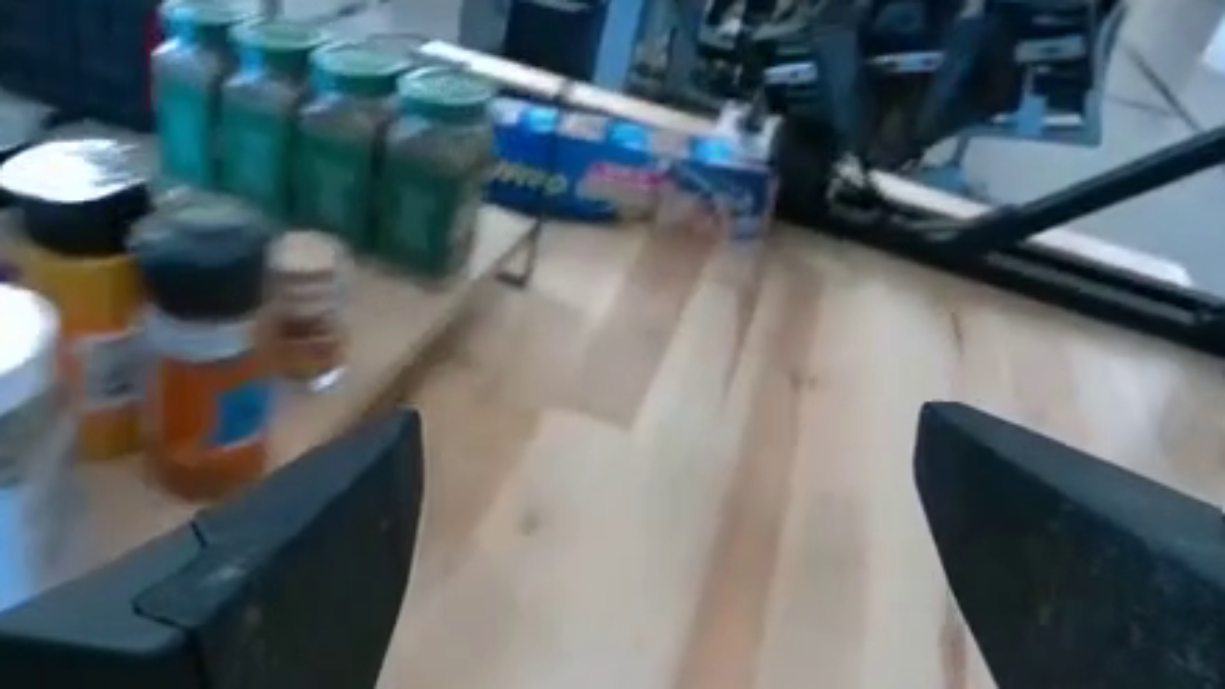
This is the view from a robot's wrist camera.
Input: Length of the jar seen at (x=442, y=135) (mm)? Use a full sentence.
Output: The maximum extent of the jar seen at (x=442, y=135) is roughly 106 millimetres.
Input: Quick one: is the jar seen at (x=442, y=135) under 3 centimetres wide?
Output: No.
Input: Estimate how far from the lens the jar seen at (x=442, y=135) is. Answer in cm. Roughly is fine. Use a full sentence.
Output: The jar seen at (x=442, y=135) appears at a camera distance of 43 centimetres.
